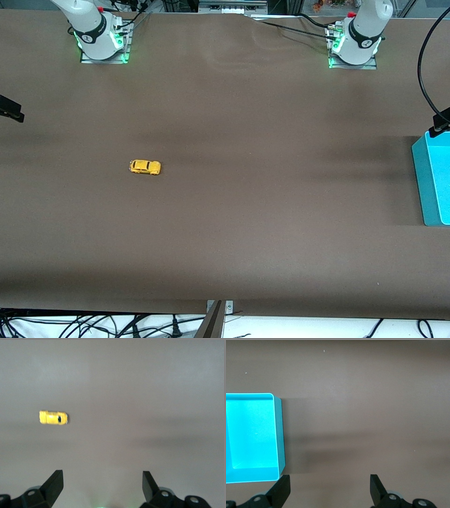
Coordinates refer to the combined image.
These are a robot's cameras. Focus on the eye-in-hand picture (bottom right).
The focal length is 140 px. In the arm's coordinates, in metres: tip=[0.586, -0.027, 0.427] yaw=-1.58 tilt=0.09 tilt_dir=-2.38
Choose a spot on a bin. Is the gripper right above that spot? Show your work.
Bin: pixel (278, 431)
Going straight down, the gripper lands at: (330, 424)
Gap right in the image ≈ -0.196 m
Gap up in the image ≈ -0.010 m
Image right, in the arm's axes = (cos(yaw), sin(yaw)) = (cos(-1.58), sin(-1.58)) = (-0.009, -1.000)
Image up, in the arm's axes = (-sin(yaw), cos(yaw)) = (1.000, -0.009)
Move = gap right · image right + gap up · image up = -0.196 · (-0.009, -1.000) + (-0.010) · (1.000, -0.009) = (-0.008, 0.196) m
New position = tip + move = (0.586, -0.027) + (-0.008, 0.196) = (0.578, 0.169) m
Distance to move = √((-0.008)² + 0.196²) = 0.196 m
Lined up (within 0.02 m)? 0.196 ≥ 0.02, so no
